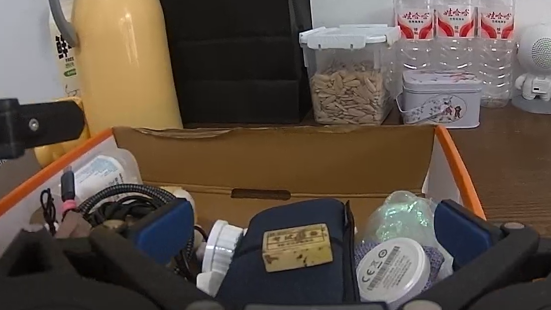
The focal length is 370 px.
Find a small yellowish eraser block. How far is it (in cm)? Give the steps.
Pixel: (293, 248)
Edges: (262, 253), (330, 242)
Span in the image = sqrt((330 - 262)**2 + (253 - 242)**2) = 69 px
Physical span ~ 3.2 cm
Distance from the camera = focal length * physical span / span in the image = 370 * 3.2 / 69 = 17.2 cm
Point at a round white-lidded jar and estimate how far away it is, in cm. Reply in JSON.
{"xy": [393, 272], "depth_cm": 16.4}
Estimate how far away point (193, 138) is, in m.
0.339
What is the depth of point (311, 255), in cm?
16.5
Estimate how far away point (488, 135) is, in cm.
44.1
